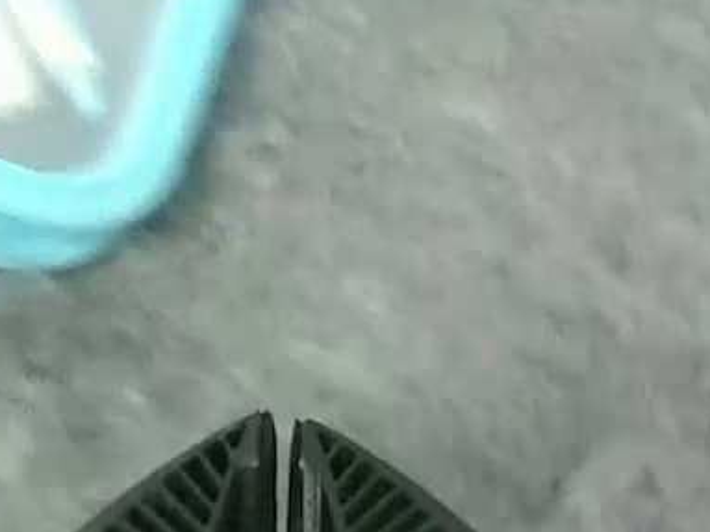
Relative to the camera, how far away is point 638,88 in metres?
0.232

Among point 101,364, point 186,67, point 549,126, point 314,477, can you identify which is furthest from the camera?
point 549,126

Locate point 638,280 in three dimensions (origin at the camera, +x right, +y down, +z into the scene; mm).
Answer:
(69, 4, 205)

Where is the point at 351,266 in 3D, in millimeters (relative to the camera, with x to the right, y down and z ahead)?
(-1, 0, 189)

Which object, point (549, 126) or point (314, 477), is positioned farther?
point (549, 126)

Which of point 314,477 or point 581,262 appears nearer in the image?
point 314,477

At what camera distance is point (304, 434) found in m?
0.126

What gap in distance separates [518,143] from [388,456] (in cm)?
8.9

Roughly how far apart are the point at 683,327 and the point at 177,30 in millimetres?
138

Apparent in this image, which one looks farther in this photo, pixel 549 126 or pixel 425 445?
pixel 549 126

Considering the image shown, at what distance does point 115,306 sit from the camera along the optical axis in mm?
172

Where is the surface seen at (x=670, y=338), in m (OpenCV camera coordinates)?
(0.076, 0.017, 0.201)

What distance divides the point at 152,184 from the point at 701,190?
0.141m

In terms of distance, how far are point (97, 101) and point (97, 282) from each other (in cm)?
4.4

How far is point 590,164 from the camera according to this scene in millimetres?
217

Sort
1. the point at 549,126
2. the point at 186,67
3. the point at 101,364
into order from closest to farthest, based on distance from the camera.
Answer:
the point at 101,364 → the point at 186,67 → the point at 549,126

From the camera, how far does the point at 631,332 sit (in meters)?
0.199

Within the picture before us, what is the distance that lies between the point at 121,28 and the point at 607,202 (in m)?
0.126

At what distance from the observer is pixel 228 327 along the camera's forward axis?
17.7cm

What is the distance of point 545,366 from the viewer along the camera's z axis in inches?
7.47

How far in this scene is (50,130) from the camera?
0.608 feet

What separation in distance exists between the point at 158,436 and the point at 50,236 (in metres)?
0.044

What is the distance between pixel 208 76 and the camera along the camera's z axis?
0.195 metres
